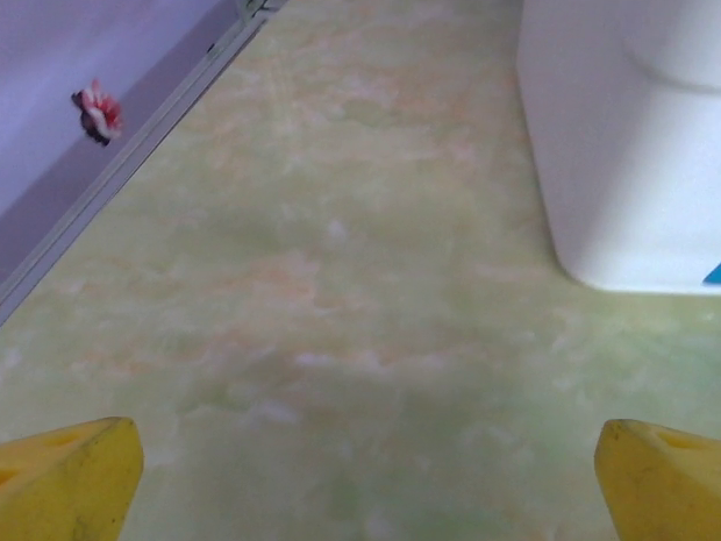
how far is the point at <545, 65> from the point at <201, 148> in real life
19.8 cm
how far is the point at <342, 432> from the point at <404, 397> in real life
2.7 cm
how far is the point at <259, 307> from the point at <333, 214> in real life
6.3 cm
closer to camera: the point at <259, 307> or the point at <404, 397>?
the point at <404, 397>
